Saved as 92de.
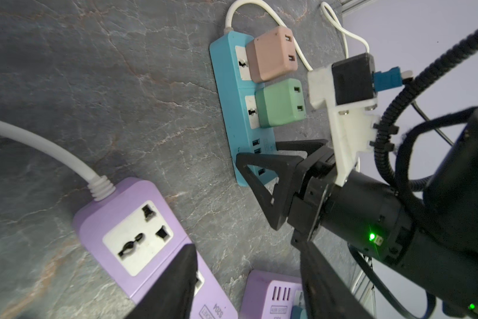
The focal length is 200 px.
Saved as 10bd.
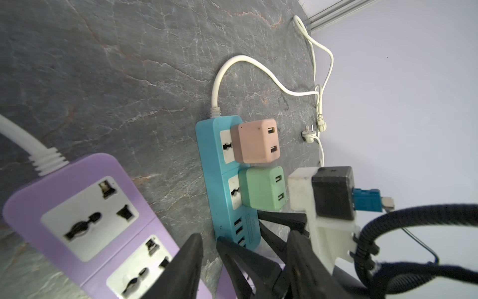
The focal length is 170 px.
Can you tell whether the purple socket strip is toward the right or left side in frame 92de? Left
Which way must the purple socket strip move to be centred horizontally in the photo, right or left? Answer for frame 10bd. Right
